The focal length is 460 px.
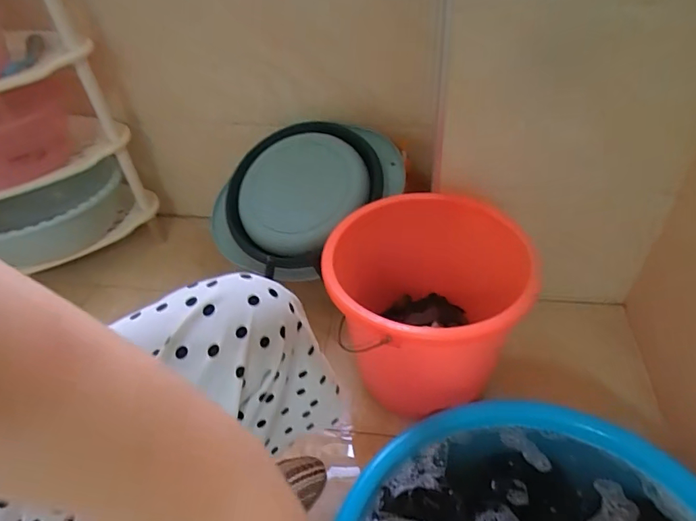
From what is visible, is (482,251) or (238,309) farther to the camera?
(482,251)

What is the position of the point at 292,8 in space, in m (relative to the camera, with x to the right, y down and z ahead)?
(-0.101, -0.458, 0.841)

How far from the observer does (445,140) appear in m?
0.858

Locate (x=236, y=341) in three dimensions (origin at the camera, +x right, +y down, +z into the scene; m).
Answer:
(-0.105, 0.076, 0.433)

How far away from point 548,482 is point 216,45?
0.990 metres

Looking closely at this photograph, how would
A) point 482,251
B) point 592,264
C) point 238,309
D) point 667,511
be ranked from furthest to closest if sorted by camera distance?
point 592,264 → point 482,251 → point 667,511 → point 238,309

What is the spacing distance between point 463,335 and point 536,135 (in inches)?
16.04

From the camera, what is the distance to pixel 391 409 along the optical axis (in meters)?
0.816

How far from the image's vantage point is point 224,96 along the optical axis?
106.3 cm

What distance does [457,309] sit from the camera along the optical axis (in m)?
0.894

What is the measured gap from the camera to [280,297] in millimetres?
468

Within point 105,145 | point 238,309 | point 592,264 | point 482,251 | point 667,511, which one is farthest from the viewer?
point 105,145

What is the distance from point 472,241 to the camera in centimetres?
76.9

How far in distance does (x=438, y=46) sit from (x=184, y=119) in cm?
66.8

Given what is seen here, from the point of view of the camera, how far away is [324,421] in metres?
0.611

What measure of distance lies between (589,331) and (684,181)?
0.327 meters

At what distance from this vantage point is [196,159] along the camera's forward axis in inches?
46.45

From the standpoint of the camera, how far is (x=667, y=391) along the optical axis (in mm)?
820

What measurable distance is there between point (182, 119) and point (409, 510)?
0.973 m

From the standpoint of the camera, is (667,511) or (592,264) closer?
(667,511)

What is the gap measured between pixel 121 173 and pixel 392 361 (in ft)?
2.691

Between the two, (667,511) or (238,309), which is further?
(667,511)

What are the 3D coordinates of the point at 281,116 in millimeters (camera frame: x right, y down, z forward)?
(-152, -330, 1059)
